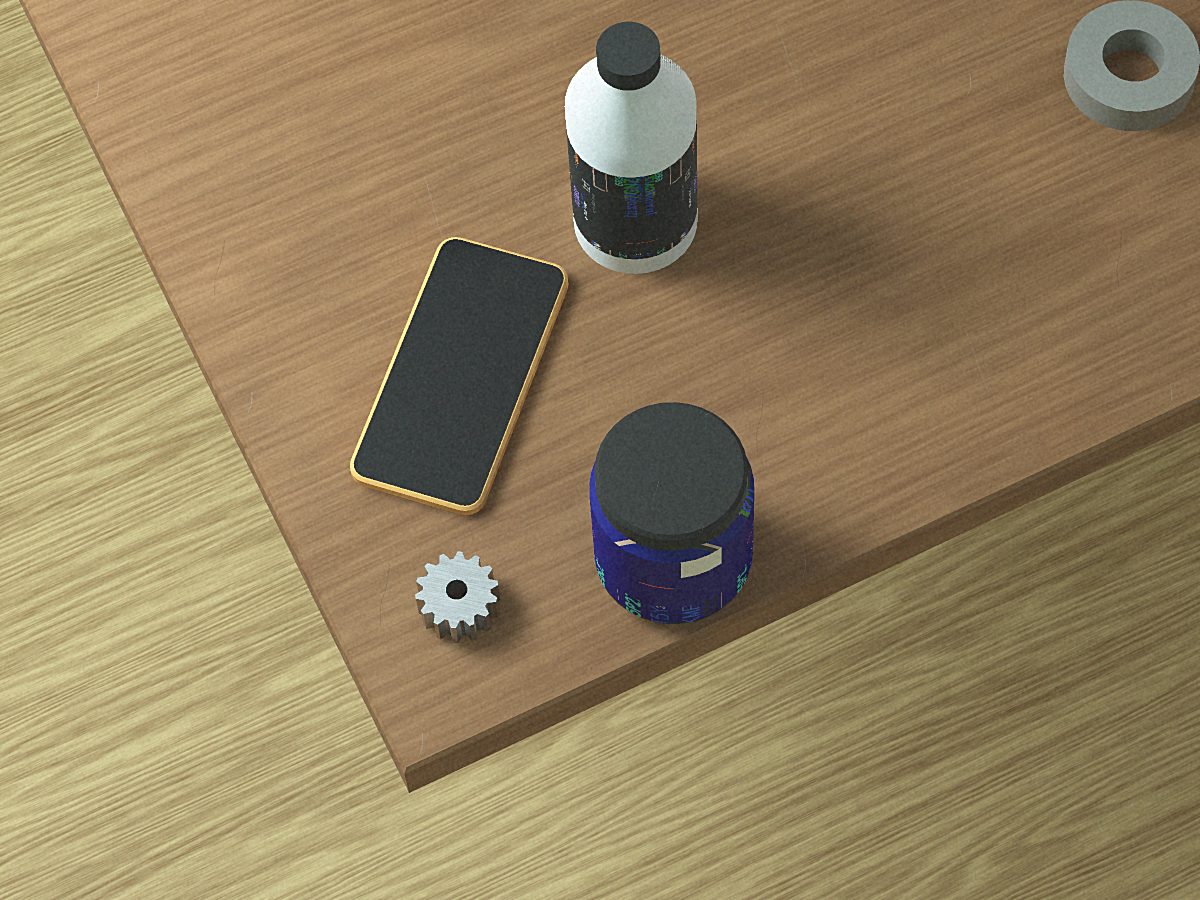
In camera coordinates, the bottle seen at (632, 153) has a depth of 5.0 feet.
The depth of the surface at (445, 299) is 5.3 feet.
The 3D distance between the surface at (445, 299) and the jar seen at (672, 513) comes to 0.7 feet.
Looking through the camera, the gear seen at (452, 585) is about 5.1 feet away.
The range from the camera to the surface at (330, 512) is 5.2 feet.
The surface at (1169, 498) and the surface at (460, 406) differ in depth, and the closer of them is the surface at (460, 406).
